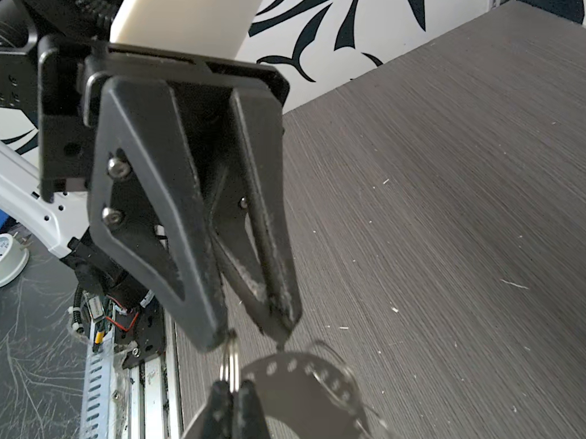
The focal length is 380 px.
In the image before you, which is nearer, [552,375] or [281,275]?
[281,275]

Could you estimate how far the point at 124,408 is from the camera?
1.457ft

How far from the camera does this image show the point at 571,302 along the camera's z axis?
0.41m

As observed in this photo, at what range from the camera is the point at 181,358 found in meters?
0.47

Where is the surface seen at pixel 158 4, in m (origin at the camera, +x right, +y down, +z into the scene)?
(-0.048, -0.071, 0.123)

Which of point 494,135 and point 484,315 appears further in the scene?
point 494,135

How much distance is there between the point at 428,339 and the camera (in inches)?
16.54

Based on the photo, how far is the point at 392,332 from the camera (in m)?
0.43

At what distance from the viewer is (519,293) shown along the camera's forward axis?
1.397 ft

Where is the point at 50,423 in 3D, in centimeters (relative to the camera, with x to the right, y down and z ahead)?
(-30.2, 23.6, 45.3)

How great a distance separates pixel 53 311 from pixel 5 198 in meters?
0.25

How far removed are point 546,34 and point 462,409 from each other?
56.5 centimetres

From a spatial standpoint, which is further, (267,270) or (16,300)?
(16,300)

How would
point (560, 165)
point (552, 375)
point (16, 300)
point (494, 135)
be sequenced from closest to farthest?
point (552, 375), point (560, 165), point (494, 135), point (16, 300)

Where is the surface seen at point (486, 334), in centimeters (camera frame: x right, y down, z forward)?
(17.9, 10.0, 41.1)

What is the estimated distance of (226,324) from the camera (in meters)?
0.10

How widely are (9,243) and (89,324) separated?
26.1 centimetres

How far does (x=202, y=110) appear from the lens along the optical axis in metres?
0.14

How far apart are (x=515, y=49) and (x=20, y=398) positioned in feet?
2.88

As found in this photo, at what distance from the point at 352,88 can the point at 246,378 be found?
511mm

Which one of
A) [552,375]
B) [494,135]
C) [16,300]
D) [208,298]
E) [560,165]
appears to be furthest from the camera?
[16,300]

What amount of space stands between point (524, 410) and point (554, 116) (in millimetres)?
358

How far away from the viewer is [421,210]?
51.1 centimetres
